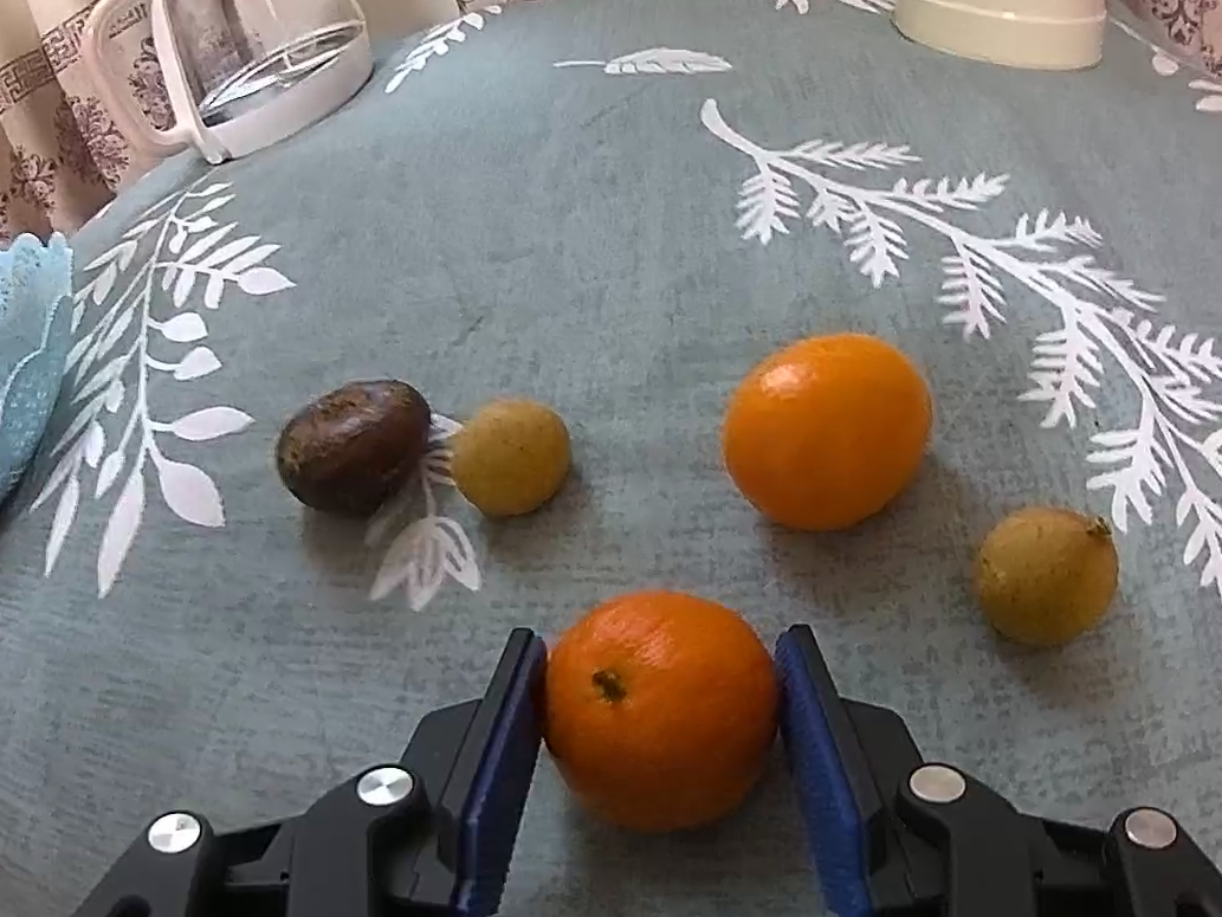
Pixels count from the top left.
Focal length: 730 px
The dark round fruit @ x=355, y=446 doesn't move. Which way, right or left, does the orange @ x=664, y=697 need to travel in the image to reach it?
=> left
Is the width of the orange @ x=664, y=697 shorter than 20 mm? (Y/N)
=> N.
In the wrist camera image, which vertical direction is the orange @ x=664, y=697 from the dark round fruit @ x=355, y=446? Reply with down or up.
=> down
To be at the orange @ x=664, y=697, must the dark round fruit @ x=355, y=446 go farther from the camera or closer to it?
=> closer
